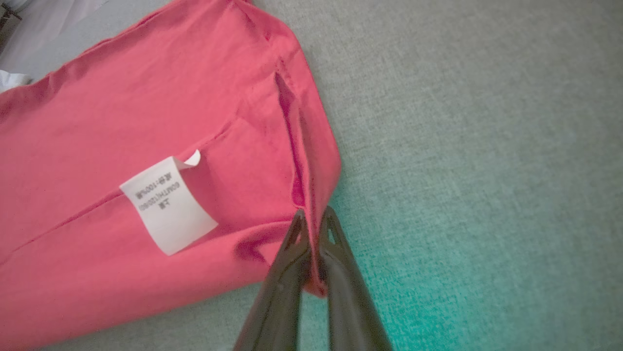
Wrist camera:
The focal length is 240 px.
Of the point at (118, 170) and the point at (541, 241), the lower depth value goes to the point at (541, 241).
The z-distance from the camera to the point at (339, 264) is 7.2 cm.
The z-distance from the camera to the point at (528, 238) is 9.4 cm.
From where the picture was taken, the point at (515, 32) is about 11.6 cm away.
Comparing the point at (558, 245) with the point at (216, 135), the nearer to the camera is the point at (558, 245).
